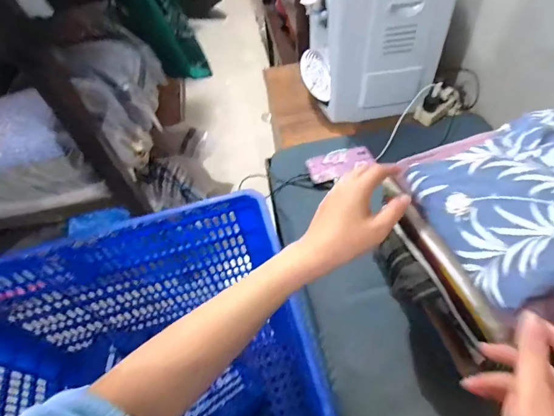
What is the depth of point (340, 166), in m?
0.87
